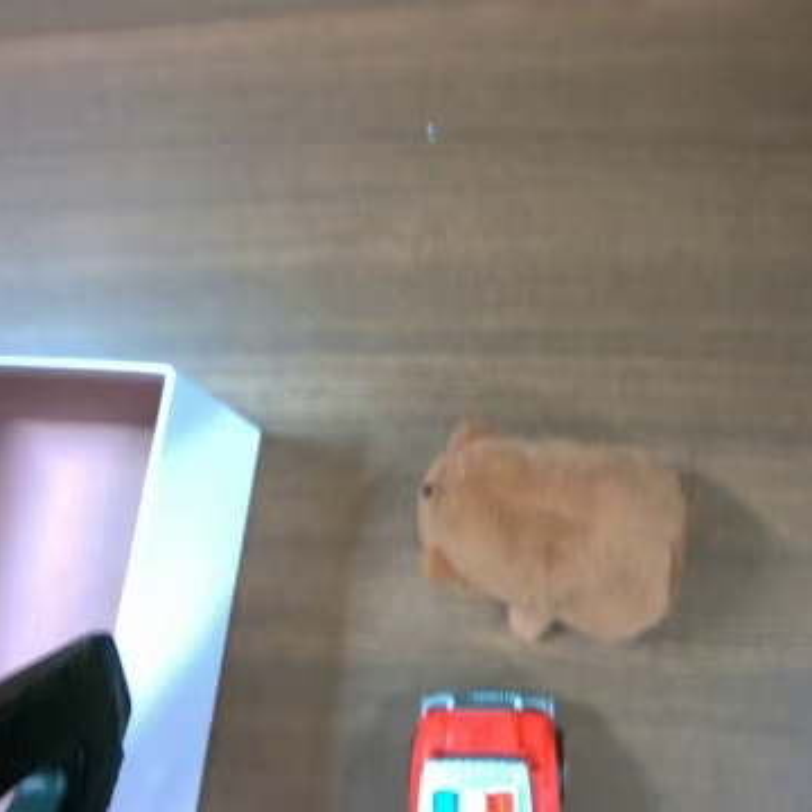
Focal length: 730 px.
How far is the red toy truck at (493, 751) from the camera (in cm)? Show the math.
True size ≈ 5.7 cm
Opposite edges: (413, 751), (562, 751)
Apparent size = 562 - 413 = 149 px
Distance = focal length * true size / apparent size = 730 * 5.7 / 149 = 27.9 cm
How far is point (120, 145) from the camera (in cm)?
44.4
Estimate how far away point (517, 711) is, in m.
0.290
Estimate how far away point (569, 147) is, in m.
0.412
